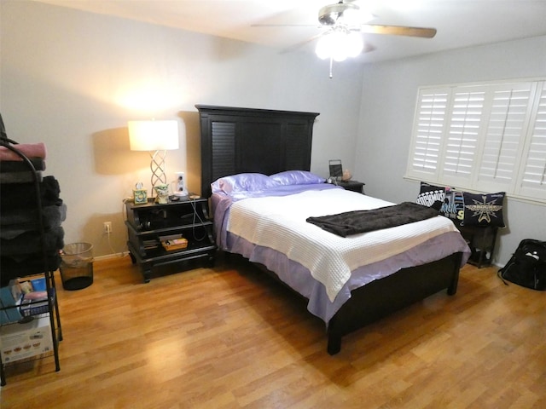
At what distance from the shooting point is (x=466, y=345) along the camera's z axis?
82.6 inches

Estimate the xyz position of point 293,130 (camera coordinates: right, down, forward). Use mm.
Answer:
(270, -952, 3975)

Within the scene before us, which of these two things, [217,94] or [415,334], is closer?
[415,334]

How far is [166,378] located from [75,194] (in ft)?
6.82

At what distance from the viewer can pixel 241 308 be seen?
245 cm

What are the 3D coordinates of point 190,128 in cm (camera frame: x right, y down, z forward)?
(-91, -84, 339)

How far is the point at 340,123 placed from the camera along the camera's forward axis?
458 centimetres

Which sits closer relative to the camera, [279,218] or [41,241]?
[41,241]

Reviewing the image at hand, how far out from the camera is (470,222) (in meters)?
3.26

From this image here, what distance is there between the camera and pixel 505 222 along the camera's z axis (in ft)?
10.8

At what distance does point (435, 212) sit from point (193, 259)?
7.50 ft

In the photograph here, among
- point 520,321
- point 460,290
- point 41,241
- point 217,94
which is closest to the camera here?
point 41,241

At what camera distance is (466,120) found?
3.53m

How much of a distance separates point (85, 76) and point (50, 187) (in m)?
1.79

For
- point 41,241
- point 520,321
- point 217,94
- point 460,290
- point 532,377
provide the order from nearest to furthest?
1. point 41,241
2. point 532,377
3. point 520,321
4. point 460,290
5. point 217,94

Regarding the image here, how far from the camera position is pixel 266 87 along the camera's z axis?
380 centimetres

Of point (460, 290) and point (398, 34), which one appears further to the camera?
point (460, 290)

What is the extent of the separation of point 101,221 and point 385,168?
3.70 metres

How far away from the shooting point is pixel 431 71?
149 inches

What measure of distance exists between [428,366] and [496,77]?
303 cm

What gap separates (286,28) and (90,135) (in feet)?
6.98

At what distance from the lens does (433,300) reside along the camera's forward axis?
8.68 ft

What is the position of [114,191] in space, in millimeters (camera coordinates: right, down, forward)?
(-1611, -135, 3135)
